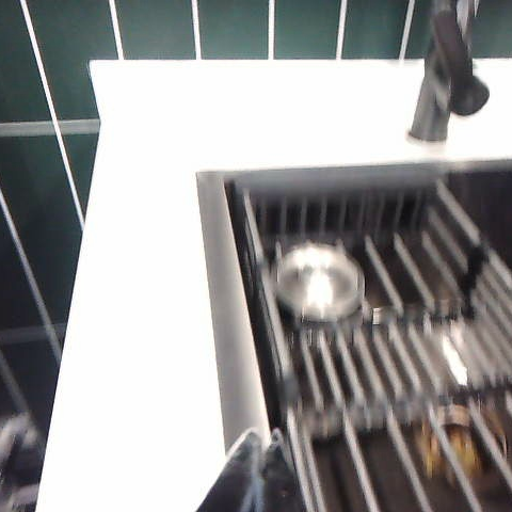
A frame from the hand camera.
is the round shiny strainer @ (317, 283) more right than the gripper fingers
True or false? True.
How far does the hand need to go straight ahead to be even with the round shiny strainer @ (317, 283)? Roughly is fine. 30 cm.
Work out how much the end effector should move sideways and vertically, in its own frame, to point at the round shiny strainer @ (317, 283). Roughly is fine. Right: 1 cm, down: 15 cm.
